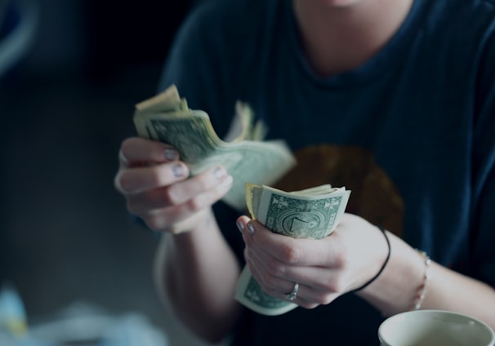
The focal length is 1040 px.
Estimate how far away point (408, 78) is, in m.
1.034
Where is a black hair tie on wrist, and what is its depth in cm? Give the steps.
Position in the image: (382, 267)
Opposite edges: (356, 291), (388, 237)
Size in the image = sqrt((388 - 356)^2 + (291 - 237)^2) = 63 px
Actual size ≈ 5.3 cm
Distance from the camera = focal length * actual size / size in the image = 1040 * 5.3 / 63 = 87.5 cm
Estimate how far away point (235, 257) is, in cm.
108.7
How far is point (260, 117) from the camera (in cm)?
110.6
